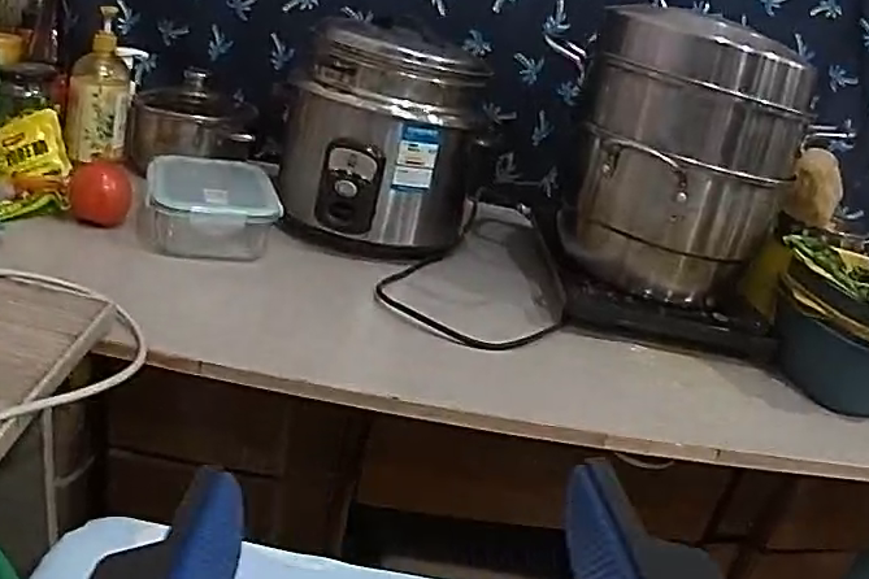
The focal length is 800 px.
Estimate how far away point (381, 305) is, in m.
0.85
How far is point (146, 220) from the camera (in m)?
0.93
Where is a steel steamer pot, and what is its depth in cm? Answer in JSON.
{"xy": [690, 108], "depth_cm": 81.3}
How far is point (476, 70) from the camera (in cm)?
95.3
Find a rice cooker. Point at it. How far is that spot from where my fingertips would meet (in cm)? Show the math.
Where the fingertips would meet: pixel (398, 476), depth ~ 13.1 cm
Rice cooker: pixel (386, 138), depth ~ 90.7 cm
Forward = object depth - fingertip depth = 90.7 - 13.1 = 77.6 cm
Right of the fingertips ~ -1.5 cm
Down from the fingertips ~ -18.3 cm
Total distance = sqrt(forward**2 + right**2 + down**2) = sqrt(77.6**2 + (-1.5)**2 + (-18.3)**2) = 79.7 cm
